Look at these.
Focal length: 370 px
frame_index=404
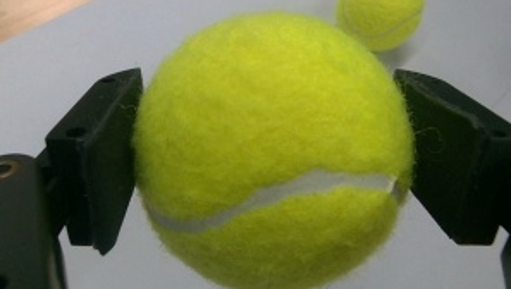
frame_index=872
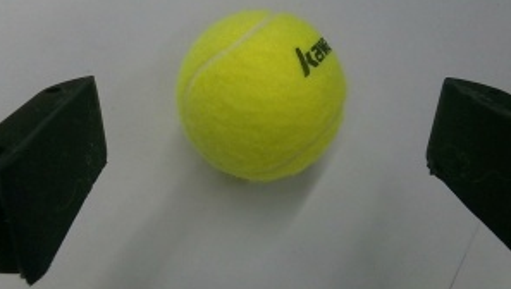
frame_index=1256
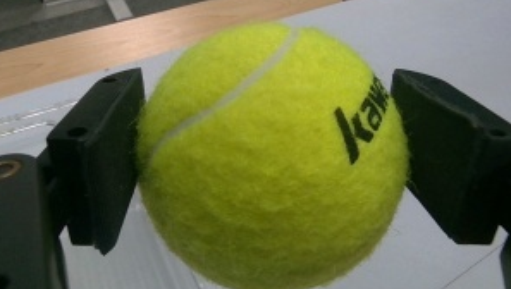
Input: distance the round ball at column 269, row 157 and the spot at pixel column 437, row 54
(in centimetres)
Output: 39.8
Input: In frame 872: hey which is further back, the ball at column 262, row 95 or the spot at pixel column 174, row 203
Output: spot at pixel column 174, row 203
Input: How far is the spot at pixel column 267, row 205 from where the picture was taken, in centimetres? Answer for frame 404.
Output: 7.7
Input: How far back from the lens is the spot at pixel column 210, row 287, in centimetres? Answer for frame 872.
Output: 15.1
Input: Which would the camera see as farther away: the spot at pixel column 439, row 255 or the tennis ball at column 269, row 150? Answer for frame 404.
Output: spot at pixel column 439, row 255
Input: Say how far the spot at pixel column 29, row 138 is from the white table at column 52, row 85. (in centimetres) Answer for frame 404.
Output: 4.7
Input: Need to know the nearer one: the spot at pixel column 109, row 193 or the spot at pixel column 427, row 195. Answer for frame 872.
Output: spot at pixel column 109, row 193
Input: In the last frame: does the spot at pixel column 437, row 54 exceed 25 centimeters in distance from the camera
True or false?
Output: true
